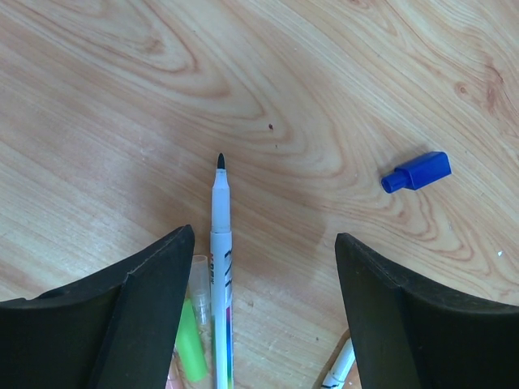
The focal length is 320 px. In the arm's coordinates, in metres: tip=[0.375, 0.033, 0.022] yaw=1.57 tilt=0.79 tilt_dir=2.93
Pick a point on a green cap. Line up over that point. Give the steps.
Green cap: pixel (188, 342)
Going straight down, the gripper lands at: (259, 232)
Offset right in the image ≈ -0.035 m
Offset up in the image ≈ -0.050 m
Image right, in the arm's axes = (cos(yaw), sin(yaw)) = (cos(1.57), sin(1.57)) = (0.001, 1.000)
Image up, in the arm's axes = (-sin(yaw), cos(yaw)) = (-1.000, 0.001)
Move = offset right * image right + offset up * image up = -0.035 * (0.001, 1.000) + (-0.050) * (-1.000, 0.001) = (0.050, -0.035) m
Goal = tip + move = (0.375, 0.033) + (0.050, -0.035) = (0.425, -0.002) m
Length of the move = sqrt(0.050^2 + (-0.035)^2) = 0.061 m
Already lined up (within 0.02 m)? 0.061 >= 0.02, so no
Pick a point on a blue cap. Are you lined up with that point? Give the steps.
Blue cap: pixel (426, 169)
Going straight down, the gripper lands at: (259, 232)
Offset right in the image ≈ 0.081 m
Offset up in the image ≈ 0.033 m
Image right, in the arm's axes = (cos(yaw), sin(yaw)) = (cos(1.57), sin(1.57)) = (0.001, 1.000)
Image up, in the arm's axes = (-sin(yaw), cos(yaw)) = (-1.000, 0.001)
Move = offset right * image right + offset up * image up = 0.081 * (0.001, 1.000) + 0.033 * (-1.000, 0.001) = (-0.033, 0.081) m
Goal = tip + move = (0.375, 0.033) + (-0.033, 0.081) = (0.342, 0.114) m
Length of the move = sqrt((-0.033)^2 + 0.081^2) = 0.087 m
Lined up (within 0.02 m)? 0.087 >= 0.02, so no
